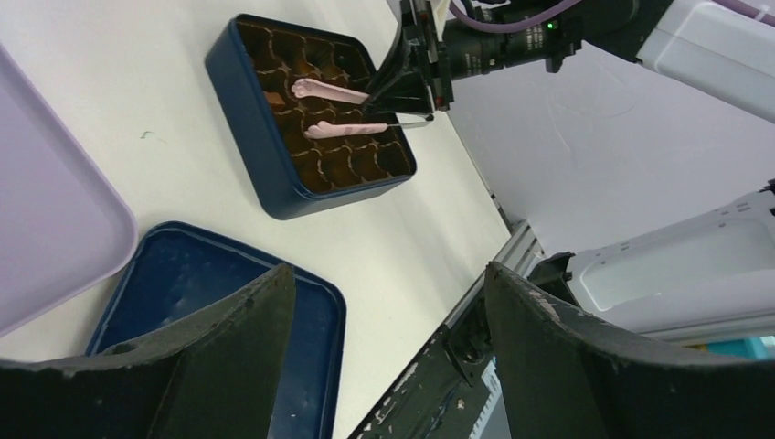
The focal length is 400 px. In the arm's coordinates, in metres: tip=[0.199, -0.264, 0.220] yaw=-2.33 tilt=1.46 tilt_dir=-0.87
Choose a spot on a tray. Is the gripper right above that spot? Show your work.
Tray: at (192, 265)
Spot straight below the gripper: (189, 357)
Gap right in the picture ≈ -0.015 m
Gap up in the picture ≈ 0.065 m
Picture right, in the arm's axes = (cos(yaw), sin(yaw)) = (cos(-2.33), sin(-2.33)) = (-0.688, -0.725)
Picture up, in the arm's axes = (-sin(yaw), cos(yaw)) = (0.725, -0.688)
Move = gap right × picture right + gap up × picture up = -0.015 × (-0.688, -0.725) + 0.065 × (0.725, -0.688) = (0.057, -0.034) m
New position = tip + move = (0.199, -0.264) + (0.057, -0.034) = (0.256, -0.298) m
Distance to move = √(0.057² + (-0.034)²) = 0.066 m
Lined up (within 0.02 m)? 0.066 ≥ 0.02, so no
